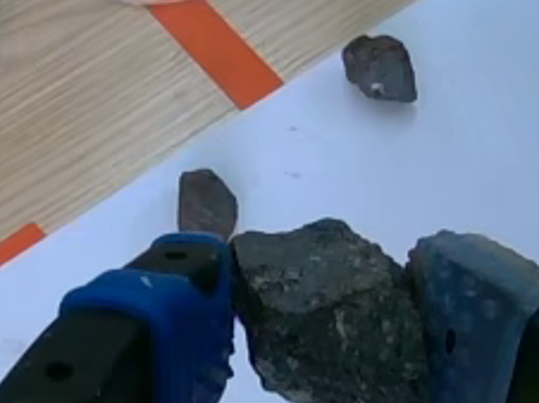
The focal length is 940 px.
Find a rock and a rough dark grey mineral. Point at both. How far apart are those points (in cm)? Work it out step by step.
Rock: at (208, 203), depth ≈ 28.9 cm
Rough dark grey mineral: at (325, 304), depth ≈ 12.9 cm
Offset across the image ≈ 3.4 cm
Depth offset = 28.9 - 12.9 = 16.0 cm
Straight-line distance = sqrt(offset across the image^2 + depth offset^2) = sqrt(3.4^2 + 16.0^2) = 16.4 cm
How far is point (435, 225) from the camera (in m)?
0.308
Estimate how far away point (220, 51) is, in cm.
33.8
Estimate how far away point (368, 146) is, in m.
0.320
